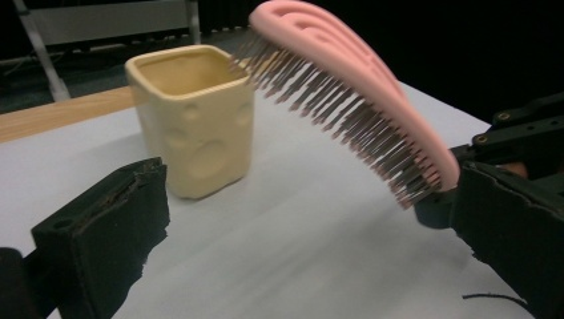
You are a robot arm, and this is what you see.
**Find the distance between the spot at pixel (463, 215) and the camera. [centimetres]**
About 8.5 cm

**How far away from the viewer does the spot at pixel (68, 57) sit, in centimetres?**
About 172.5 cm

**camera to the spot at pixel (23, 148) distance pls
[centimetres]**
About 29.6 cm

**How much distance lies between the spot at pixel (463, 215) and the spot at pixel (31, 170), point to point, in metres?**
About 0.349 m

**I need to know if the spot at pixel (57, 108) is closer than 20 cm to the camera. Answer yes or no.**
No

